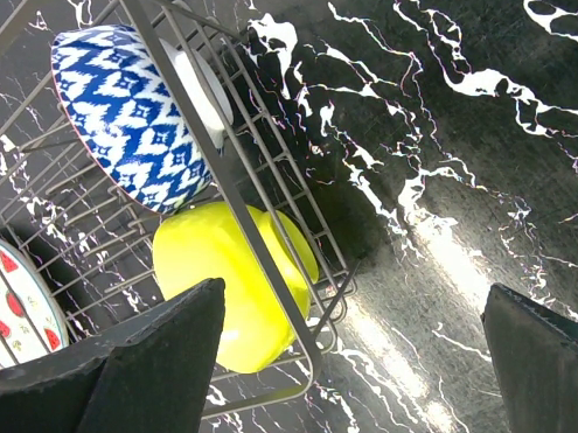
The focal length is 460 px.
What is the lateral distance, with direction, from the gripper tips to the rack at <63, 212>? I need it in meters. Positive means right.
-0.300
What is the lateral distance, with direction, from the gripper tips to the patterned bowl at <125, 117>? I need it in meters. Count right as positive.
-0.110
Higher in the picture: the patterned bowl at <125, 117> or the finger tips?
the patterned bowl at <125, 117>
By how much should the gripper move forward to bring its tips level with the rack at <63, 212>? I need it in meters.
0.238
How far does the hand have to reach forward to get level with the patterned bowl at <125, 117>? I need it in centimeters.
10.6
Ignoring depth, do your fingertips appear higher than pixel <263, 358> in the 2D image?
yes
